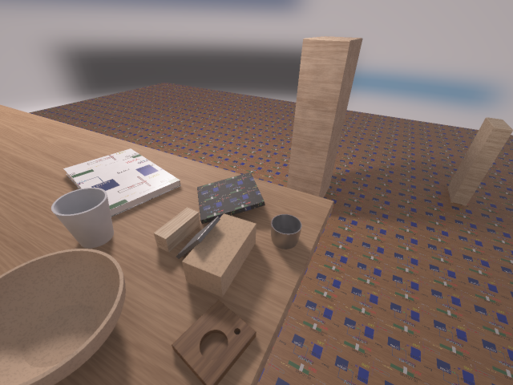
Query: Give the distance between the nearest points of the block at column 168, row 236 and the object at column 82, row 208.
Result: 8cm
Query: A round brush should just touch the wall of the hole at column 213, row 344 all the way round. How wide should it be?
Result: 3cm
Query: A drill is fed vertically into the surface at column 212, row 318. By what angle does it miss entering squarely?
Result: 0 deg
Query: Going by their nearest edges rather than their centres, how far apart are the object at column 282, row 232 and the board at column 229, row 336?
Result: 13cm
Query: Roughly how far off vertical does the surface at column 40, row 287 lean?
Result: 40 deg
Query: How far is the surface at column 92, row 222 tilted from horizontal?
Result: 82 deg
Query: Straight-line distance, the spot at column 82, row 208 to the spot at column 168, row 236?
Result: 16cm
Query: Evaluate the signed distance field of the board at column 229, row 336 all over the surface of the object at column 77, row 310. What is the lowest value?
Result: 6cm
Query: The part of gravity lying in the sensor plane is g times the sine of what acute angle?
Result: 56 deg
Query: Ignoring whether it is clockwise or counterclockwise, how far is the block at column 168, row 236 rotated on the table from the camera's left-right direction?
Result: 61 deg
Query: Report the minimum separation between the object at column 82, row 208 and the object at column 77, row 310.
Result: 5cm
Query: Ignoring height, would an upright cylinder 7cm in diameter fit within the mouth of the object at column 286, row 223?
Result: No
